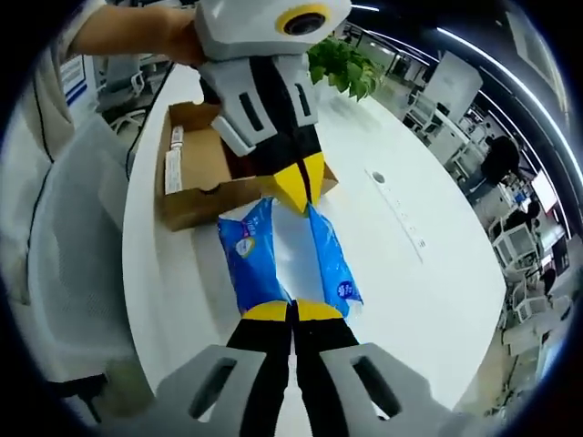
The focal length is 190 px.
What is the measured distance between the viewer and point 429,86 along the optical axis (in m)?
3.27

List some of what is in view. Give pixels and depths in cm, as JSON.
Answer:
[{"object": "open cardboard box", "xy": [196, 177], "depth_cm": 33.8}, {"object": "white table", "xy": [401, 273], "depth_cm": 32.7}, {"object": "blue packet", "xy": [278, 259], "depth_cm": 13.7}, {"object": "green plant", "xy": [351, 68], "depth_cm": 48.7}]

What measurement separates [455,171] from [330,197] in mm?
3025

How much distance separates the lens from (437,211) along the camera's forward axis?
48.4 cm

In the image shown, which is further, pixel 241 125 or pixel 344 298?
pixel 344 298

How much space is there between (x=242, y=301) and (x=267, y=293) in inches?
0.96

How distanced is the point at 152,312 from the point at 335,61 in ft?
2.71

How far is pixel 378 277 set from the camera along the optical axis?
31.3 cm

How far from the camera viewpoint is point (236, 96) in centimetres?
9.3

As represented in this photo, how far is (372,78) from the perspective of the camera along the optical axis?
57.0cm

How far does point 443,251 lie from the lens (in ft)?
1.29

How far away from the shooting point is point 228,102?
3.59 inches

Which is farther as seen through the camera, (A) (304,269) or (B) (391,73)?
(B) (391,73)

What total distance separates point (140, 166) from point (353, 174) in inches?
20.22

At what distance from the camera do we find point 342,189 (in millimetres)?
414

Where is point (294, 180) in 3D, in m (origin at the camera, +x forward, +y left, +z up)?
(0.129, -0.002, 0.023)

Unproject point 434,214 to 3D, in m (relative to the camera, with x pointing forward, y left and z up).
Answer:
(0.471, -0.438, 0.002)

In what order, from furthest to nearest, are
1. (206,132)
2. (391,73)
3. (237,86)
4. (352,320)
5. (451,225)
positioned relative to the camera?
(391,73) > (451,225) > (206,132) > (352,320) > (237,86)
